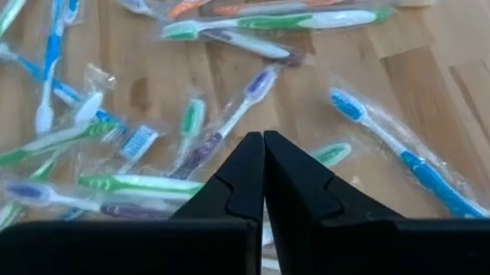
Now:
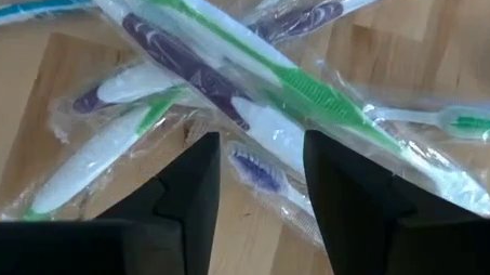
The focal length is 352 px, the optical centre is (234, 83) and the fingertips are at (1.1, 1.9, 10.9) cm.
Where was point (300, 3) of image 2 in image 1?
[198, 143]
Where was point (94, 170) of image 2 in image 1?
out of view
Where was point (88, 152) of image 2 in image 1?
out of view
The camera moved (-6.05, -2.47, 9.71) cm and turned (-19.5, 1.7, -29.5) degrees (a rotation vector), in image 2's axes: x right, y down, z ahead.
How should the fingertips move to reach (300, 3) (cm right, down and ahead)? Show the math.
Same point in image 1: (198, 143)
Lens distortion: small
Corrected for the turn = (198, 143) rotated by (19.5, -1.7, 29.5) degrees = (193, -1)
Shift in x = 193 - 300 = -107 px
Pixels from centre = 193 - 234 = -41 px
Depth = (focal length * move right - pixels from centre * move ahead) / shift = (352 * (-6.05) - (-41) * 9.71) / (-107) = (-2129.6 - (-398.11)) / (-107) = -1731.49 / (-107) = 16.2 cm
Right of the camera = (x - centre x) * depth / focal length = (300 - 234) * 16.2 / 352 = 3.0 cm
Down from the camera = (y - centre y) * depth / focal length = (3 - 83) * 16.2 / 352 = -3.7 cm
Offset = (right, down, depth) - fingertips = (3.0, -3.7, 16.2) - (1.1, 1.9, 10.9) = (1.9, -5.6, 5.3) cm
Between the fingers? no
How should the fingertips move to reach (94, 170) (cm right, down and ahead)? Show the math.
Same point in image 1: out of view, so can't triangulate
Depth: about 14.2 cm
Right of the camera = (x - centre x) * depth / focal length = (94 - 234) * 14.2 / 352 = -5.6 cm
Down from the camera = (y - centre y) * depth / focal length = (170 - 83) * 14.2 / 352 = 3.5 cm
Offset = (right, down, depth) - fingertips = (-5.6, 3.5, 14.2) - (1.1, 1.9, 10.9) = (-6.7, 1.6, 3.3) cm
Between the fingers? no
